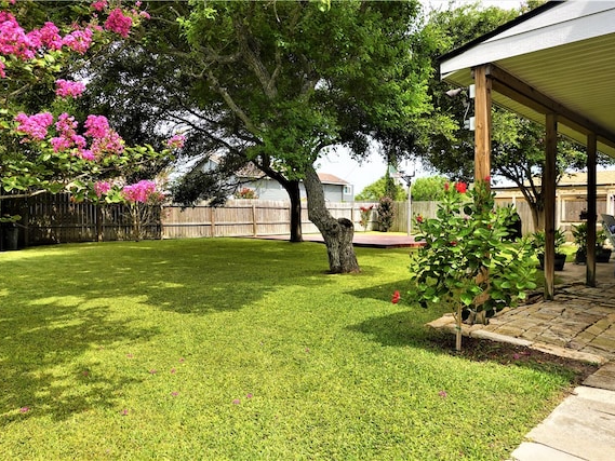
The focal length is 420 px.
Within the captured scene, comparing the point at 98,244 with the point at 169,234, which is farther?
the point at 169,234

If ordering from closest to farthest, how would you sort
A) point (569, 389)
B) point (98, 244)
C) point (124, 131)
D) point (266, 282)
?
point (569, 389) < point (266, 282) < point (124, 131) < point (98, 244)

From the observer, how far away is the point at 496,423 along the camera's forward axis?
2.35 meters

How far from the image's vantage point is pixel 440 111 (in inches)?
436

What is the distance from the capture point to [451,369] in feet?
10.2

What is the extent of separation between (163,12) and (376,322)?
617 centimetres

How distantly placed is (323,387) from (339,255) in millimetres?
5099

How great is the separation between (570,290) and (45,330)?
661 centimetres

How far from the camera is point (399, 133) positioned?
9.98m

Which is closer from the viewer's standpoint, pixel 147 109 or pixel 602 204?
pixel 147 109

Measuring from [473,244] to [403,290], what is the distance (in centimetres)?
301

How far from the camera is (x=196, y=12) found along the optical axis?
17.2ft

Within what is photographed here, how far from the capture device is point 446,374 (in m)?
3.04

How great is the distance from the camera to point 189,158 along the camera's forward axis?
516 inches

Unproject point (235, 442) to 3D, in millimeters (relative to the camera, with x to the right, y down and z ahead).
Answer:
(-375, 1094, 2150)

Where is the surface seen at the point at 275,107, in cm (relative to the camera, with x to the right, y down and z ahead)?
(-53, -200, 676)

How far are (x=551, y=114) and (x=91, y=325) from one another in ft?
19.9

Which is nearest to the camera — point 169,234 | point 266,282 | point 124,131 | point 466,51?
point 466,51

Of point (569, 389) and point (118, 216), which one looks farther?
point (118, 216)

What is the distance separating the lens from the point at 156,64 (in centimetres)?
863

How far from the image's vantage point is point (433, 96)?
11121 millimetres

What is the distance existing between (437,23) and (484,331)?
10.4 meters

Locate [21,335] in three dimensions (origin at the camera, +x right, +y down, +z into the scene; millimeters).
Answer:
(-2754, 1007, 3938)
